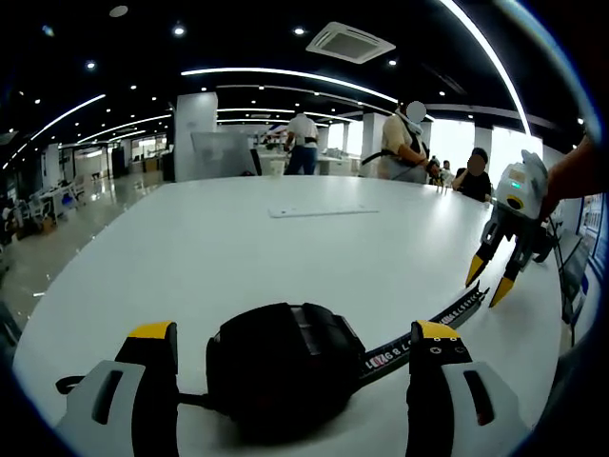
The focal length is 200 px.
<question>What's the front-to-back distance from the point at (211, 181) to the point at (400, 141), relative to the camera (meters)? Use a full sentence.</question>
<answer>Taking the point at (211, 181) as the reference, the point at (400, 141) is farther away by 0.405 metres.</answer>
<question>What's the front-to-back distance from the point at (157, 228) to the point at (171, 129), relative to the camera (meters)? Use a full sentence.</question>
<answer>Taking the point at (157, 228) as the reference, the point at (171, 129) is farther away by 3.566 metres.</answer>
<question>What's the front-to-back distance from the point at (201, 160) to the point at (339, 69), relative to the camera (meters)? Use a full sentence.</question>
<answer>Taking the point at (201, 160) as the reference, the point at (339, 69) is farther away by 2.087 metres.</answer>
<question>I'd like the distance from the camera to the point at (296, 244). In meters, please. Use a full sentence.</question>
<answer>The camera is separated from the point at (296, 244) by 0.339 metres.</answer>
<question>For the log: distance between the point at (171, 129) and the point at (400, 141) (meters)? Use a full sentence.</question>
<answer>A straight line from the point at (171, 129) to the point at (400, 141) would be 5.226 metres long.</answer>
